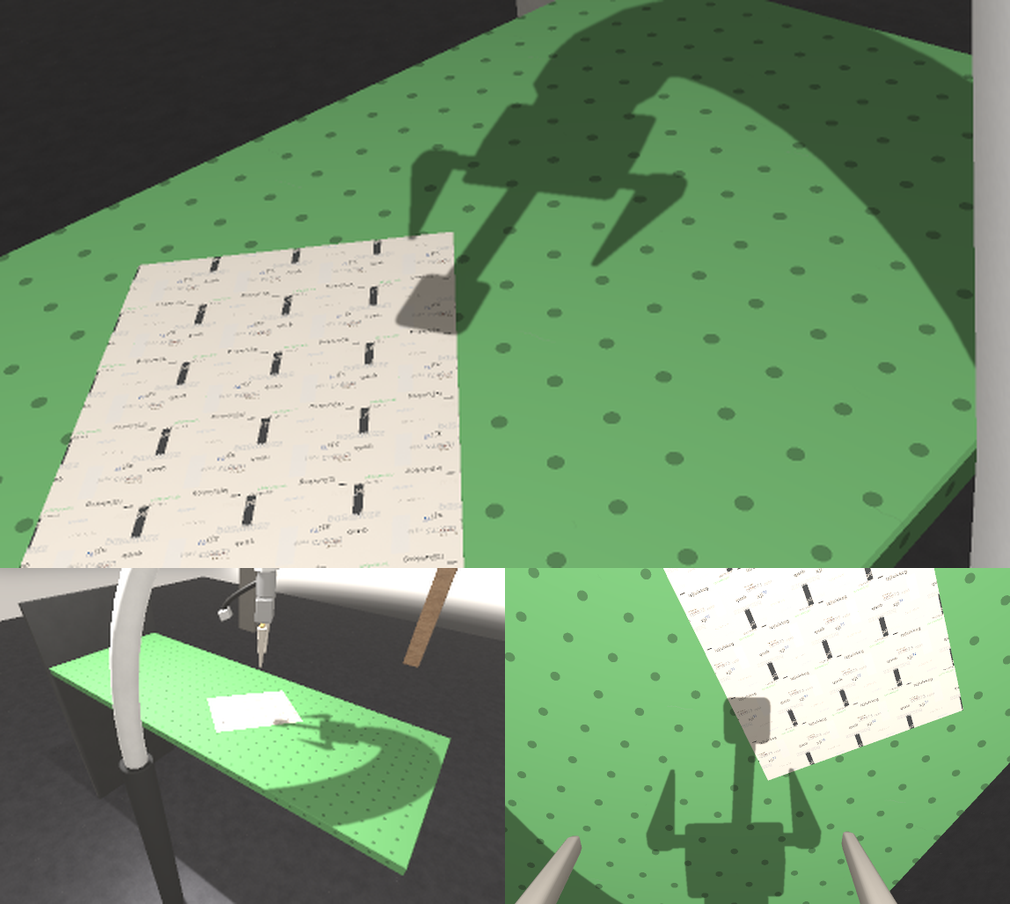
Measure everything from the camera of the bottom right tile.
Does the sheet of paper at x=809, y=608 lie on the left-hand or right-hand side of the gripper?

Right

Advance the TCP 3.8 inches along its approach direction: would it remain short of the sheet of paper at x=809, y=608?

Yes

